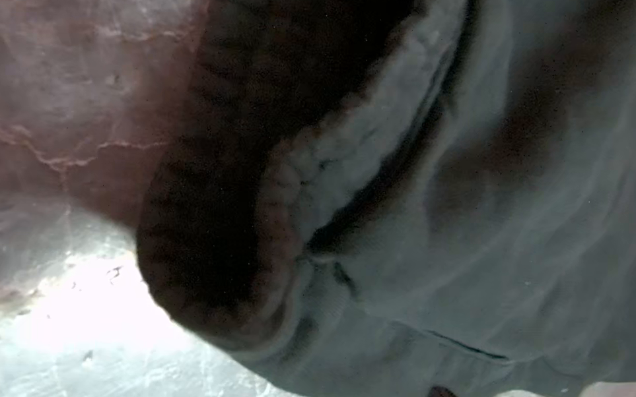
So which is further, the spot at pixel (615, 105) or the spot at pixel (12, 332)?
Answer:
spot at pixel (615, 105)
For this image, determine the depth of the spot at pixel (18, 376). I need it in inches. Leave out the unit.
Answer:
4.1
the depth at the spot at pixel (82, 316), in inches? Leave out the unit.
Answer:
4.4
i need the depth for the spot at pixel (248, 13)
I need it in inches. Leave out the unit.
Answer:
4.6
depth of the spot at pixel (489, 190)
I need it in inches. Leave out the unit.
Answer:
6.0
How far does the camera sit from the spot at pixel (38, 172), in inches? Leave out the unit.
Answer:
3.7
Based on this photo, what's the distance between the spot at pixel (12, 332) and the spot at pixel (38, 172), in inches? Leave out the unit.
Answer:
1.6
